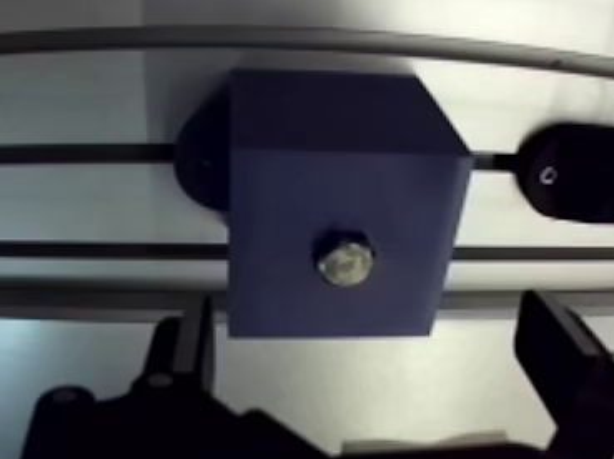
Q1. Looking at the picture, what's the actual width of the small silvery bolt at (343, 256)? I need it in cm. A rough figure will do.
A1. 2

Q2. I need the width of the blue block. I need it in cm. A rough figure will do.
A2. 7

